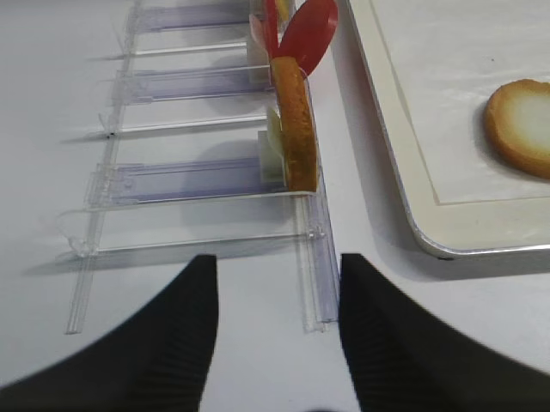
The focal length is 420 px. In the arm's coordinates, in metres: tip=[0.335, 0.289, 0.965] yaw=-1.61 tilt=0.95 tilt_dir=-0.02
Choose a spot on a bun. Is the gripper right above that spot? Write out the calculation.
Bun: at (516, 119)
Going straight down, the gripper lands at: (283, 379)
Error right in the picture ≈ 0.193 m
Error up in the picture ≈ 0.188 m
Picture right, in the arm's axes = (cos(yaw), sin(yaw)) = (cos(-1.61), sin(-1.61)) = (-0.039, -0.999)
Picture up, in the arm's axes = (-sin(yaw), cos(yaw)) = (0.999, -0.039)
Move = error right × picture right + error up × picture up = 0.193 × (-0.039, -0.999) + 0.188 × (0.999, -0.039) = (0.180, -0.200) m
Goal = tip + move = (0.335, 0.289) + (0.180, -0.200) = (0.515, 0.089) m
Distance to move = √(0.180² + (-0.200)²) = 0.269 m
Lined up (within 0.02 m)? 0.269 ≥ 0.02, so no
